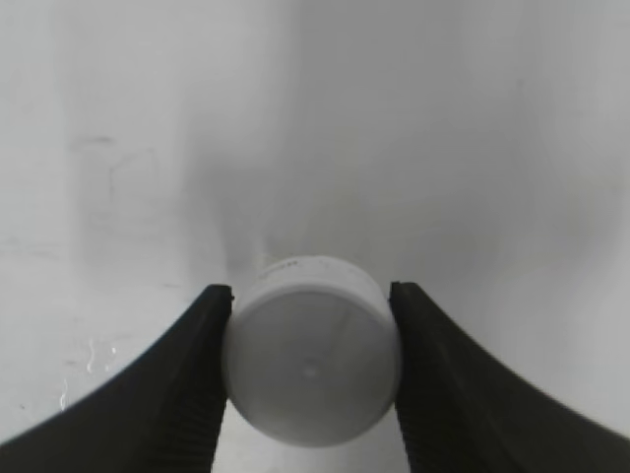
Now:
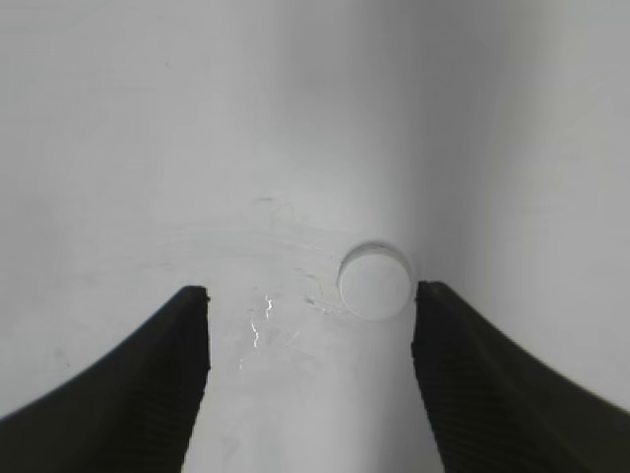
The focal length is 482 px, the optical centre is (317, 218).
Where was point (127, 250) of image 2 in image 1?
out of view
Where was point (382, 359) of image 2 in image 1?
[324, 456]
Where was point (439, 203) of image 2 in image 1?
[461, 151]
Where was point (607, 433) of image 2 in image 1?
on the gripper
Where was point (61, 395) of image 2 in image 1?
on the gripper
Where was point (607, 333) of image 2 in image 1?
out of view
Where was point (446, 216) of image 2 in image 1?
[473, 179]
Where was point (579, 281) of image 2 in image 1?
out of view
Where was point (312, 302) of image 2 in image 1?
hidden
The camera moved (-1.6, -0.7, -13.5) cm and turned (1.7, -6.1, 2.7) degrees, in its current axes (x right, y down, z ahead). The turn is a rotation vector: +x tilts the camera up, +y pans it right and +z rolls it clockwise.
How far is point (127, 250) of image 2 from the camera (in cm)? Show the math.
Same point in image 1: out of view, so can't triangulate
Estimated depth: about 26.9 cm
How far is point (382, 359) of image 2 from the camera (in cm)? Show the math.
Same point in image 1: (324, 456)
Lens distortion: small
Without the rotation = (324, 456) rotated by (-1.7, 6.1, -2.7) degrees = (388, 474)
Parallax in y = 474 - 359 = 115 px
Pixels from centre = 474 - 218 = 256 px
Depth = (focal length * move down - pixels from centre * move ahead) / parallax = (482 * (-0.7) - 256 * (-13.5)) / 115 = (-337.4 - (-3456)) / 115 = 3118.6 / 115 = 27.1 cm
